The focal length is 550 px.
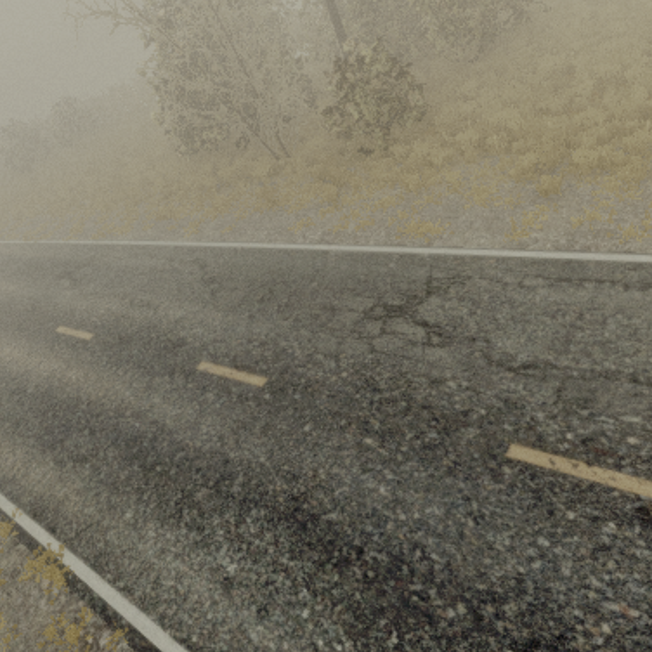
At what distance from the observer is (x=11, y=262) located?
1984cm

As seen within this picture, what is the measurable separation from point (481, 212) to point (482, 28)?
783 centimetres

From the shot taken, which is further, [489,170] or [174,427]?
[489,170]

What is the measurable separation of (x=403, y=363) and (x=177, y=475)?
3.82m

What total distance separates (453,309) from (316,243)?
14.4ft

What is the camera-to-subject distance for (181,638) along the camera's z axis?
6.78 metres

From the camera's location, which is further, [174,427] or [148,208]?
[148,208]

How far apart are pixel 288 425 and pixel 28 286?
1277 cm

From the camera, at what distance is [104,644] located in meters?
7.30

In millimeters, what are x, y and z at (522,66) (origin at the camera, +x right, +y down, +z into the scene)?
(5235, -6980, 14532)

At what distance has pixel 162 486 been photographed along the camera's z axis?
8573mm

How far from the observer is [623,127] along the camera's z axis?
10768mm

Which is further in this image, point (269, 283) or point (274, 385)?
point (269, 283)

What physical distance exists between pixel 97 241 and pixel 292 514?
1382 cm

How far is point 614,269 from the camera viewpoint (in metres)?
8.13

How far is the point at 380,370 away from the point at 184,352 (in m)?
4.34

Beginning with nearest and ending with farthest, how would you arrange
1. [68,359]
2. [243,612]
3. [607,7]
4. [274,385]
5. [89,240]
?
[243,612], [274,385], [68,359], [607,7], [89,240]

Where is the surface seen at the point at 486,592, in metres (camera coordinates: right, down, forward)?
(1.55, 2.57, 5.75)

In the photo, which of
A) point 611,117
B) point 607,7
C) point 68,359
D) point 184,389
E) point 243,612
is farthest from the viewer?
point 607,7

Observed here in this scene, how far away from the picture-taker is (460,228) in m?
10.7

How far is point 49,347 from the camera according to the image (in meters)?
13.4

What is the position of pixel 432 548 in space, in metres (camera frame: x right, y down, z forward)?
(1.13, 2.36, 6.24)

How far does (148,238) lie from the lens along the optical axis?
16.6m
